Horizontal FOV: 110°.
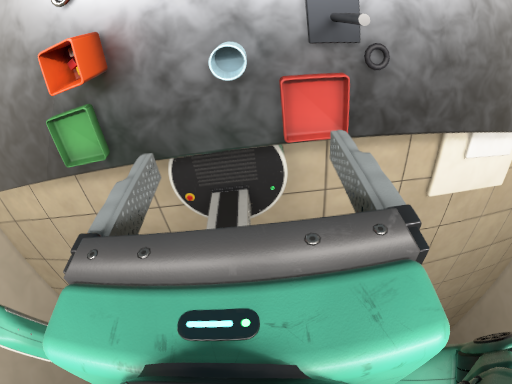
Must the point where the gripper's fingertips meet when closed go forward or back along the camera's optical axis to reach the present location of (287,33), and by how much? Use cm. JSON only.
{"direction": "forward", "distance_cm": 21.9}

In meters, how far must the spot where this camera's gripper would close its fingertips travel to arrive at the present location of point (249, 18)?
0.325

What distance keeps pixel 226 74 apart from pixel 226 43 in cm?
5.3

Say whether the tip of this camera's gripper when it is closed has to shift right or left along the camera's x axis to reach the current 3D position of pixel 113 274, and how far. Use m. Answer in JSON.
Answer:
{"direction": "left", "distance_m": 0.033}

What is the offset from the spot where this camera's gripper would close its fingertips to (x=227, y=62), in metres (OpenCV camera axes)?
(-0.038, -0.193, 0.245)

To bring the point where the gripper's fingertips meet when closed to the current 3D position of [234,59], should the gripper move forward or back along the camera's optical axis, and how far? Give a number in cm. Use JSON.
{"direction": "forward", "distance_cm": 24.3}

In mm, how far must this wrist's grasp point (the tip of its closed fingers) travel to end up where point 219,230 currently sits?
90

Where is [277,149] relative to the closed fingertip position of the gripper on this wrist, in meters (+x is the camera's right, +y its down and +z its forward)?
(0.105, -0.165, 1.008)

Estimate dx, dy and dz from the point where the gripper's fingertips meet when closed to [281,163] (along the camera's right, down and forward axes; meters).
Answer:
(0.126, -0.107, 1.052)

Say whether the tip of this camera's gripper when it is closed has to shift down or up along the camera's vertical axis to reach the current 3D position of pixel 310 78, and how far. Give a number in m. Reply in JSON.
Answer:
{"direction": "up", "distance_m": 0.164}

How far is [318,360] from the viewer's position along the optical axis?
0.150 ft

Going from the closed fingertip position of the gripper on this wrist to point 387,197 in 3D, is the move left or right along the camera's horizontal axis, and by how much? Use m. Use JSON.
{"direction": "right", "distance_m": 0.063}

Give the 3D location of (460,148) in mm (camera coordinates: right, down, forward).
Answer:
(1377, -293, 1410)

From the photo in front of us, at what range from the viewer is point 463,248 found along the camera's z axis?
2188 millimetres

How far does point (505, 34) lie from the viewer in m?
0.328

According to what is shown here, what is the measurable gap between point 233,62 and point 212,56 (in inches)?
2.04

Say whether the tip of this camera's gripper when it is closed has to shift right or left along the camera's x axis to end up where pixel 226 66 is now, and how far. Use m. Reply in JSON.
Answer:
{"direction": "left", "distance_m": 0.040}

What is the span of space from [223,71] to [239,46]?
0.057 meters

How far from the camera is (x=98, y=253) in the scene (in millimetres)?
76

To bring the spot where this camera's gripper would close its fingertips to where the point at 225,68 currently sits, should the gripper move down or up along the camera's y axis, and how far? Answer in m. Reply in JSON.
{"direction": "up", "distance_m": 0.185}
